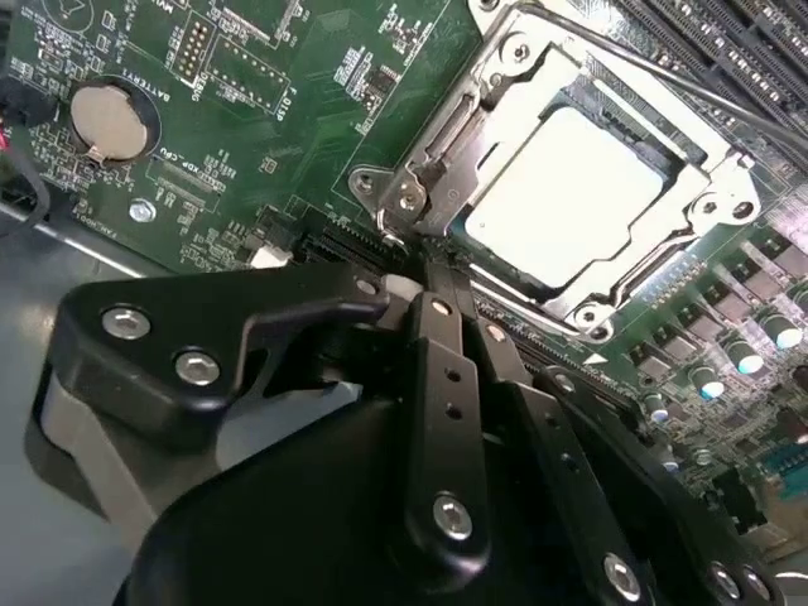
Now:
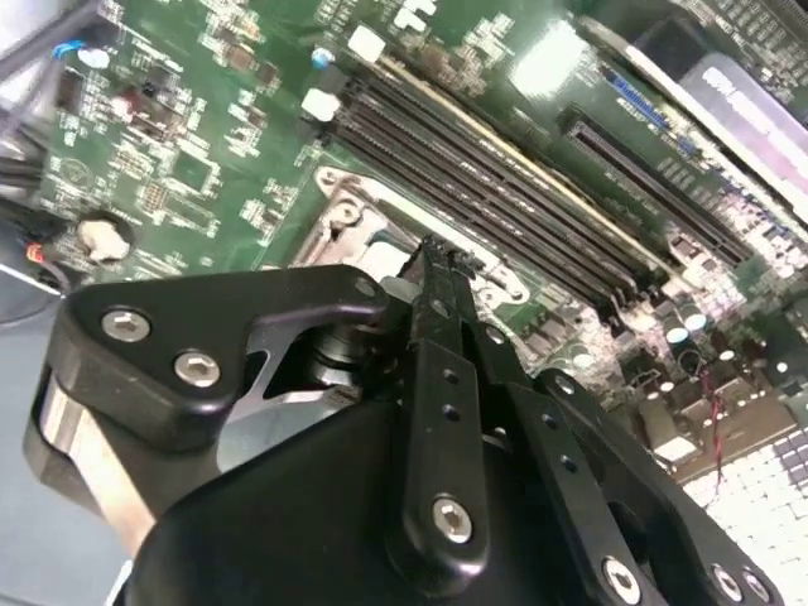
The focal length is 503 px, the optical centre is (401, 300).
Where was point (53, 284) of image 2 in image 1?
[29, 204]
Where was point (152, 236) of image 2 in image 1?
[185, 122]
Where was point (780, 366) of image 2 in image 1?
out of view
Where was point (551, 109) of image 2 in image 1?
out of view
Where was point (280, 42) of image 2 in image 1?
out of view
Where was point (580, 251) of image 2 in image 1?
out of view
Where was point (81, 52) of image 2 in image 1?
out of view
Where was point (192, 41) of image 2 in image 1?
out of view
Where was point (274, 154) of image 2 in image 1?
out of view
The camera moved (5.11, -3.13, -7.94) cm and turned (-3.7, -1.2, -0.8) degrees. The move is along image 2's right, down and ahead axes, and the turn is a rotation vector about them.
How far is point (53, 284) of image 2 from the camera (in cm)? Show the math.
Same point in image 1: (29, 204)
Lens distortion: small
Corrected for the turn = (29, 204) rotated by (3.7, 1.2, 0.8) degrees = (41, 166)
Disparity in y = 166 − 284 = -118 px
Pixels from centre = 166 − 300 = -134 px
Depth = (focal length × move down − pixels from centre × move ahead) / disparity = (503 × (-3.13) − (-134) × (-7.94)) / (-118) = (-1574.39 − 1063.96) / (-118) = -2638.35 / (-118) = 22.4 cm
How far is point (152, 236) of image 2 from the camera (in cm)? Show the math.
Same point in image 1: (185, 122)
Lens distortion: small
Corrected for the turn = (185, 122) rotated by (3.7, 1.2, 0.8) degrees = (195, 83)
Disparity in y = 83 − 236 = -153 px
Pixels from centre = 83 − 300 = -217 px
Depth = (focal length × move down − pixels from centre × move ahead) / disparity = (503 × (-3.13) − (-217) × (-7.94)) / (-153) = (-1574.39 − 1722.98) / (-153) = -3297.37 / (-153) = 21.6 cm
